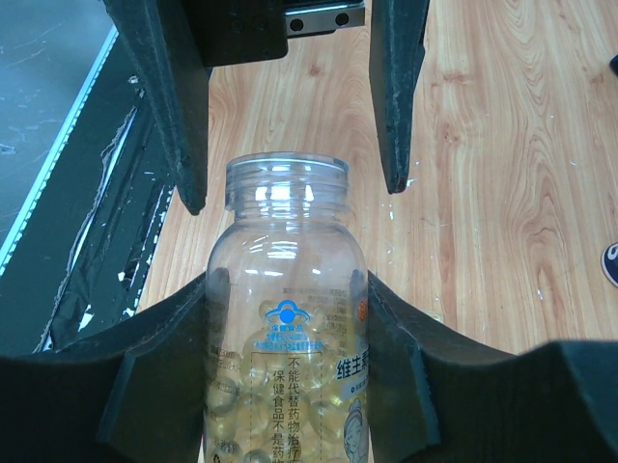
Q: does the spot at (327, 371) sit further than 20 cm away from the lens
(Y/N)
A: N
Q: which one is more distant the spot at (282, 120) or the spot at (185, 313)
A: spot at (282, 120)
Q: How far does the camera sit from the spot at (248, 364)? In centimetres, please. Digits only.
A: 9.4
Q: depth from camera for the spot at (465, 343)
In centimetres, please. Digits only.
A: 7.6
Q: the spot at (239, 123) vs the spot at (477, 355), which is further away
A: spot at (239, 123)
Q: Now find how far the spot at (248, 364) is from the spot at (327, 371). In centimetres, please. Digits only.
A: 2.0
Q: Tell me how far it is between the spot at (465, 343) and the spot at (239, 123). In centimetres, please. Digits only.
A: 36.2
